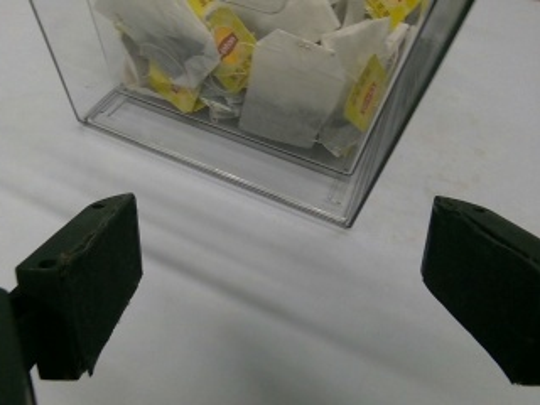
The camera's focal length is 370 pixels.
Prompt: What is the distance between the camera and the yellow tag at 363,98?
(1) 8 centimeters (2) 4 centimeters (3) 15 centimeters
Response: 3

